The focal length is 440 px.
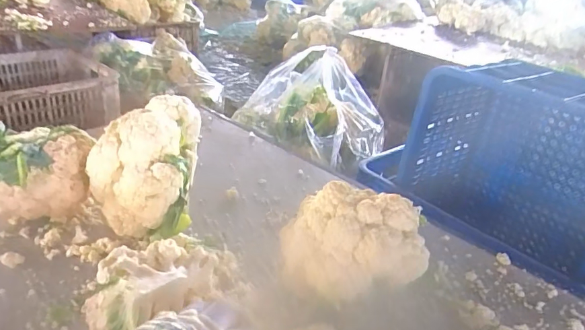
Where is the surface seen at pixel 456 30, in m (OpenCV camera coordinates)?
(0.830, -0.680, 2.234)

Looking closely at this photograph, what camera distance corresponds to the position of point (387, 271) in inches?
18.49

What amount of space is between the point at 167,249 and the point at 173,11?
1.67m

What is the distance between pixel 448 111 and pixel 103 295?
0.74 m

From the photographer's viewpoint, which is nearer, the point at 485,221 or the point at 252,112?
the point at 485,221

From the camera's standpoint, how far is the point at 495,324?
1.725ft

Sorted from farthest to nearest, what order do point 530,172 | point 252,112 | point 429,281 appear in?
1. point 252,112
2. point 530,172
3. point 429,281

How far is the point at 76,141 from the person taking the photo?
23.12 inches

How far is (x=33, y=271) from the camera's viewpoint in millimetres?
532

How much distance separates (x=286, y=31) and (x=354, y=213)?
252.4 centimetres

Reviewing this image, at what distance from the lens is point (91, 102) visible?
1283 millimetres

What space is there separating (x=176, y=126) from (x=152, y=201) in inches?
4.38

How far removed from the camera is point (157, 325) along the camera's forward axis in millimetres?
317

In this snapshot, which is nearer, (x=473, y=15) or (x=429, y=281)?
(x=429, y=281)

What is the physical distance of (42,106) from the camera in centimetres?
118.4

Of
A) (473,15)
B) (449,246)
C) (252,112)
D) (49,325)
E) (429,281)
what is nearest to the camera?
(49,325)

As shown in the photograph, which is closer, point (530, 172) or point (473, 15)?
point (530, 172)

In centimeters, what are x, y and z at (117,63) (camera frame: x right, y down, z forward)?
(-58.4, -33.8, 147.0)

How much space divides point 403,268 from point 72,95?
1.09 meters

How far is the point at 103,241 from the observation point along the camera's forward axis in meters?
0.57

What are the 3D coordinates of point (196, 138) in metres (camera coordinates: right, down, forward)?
(-0.138, -0.038, 0.629)

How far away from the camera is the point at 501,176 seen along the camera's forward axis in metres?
1.02

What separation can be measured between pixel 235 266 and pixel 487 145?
72.3 centimetres
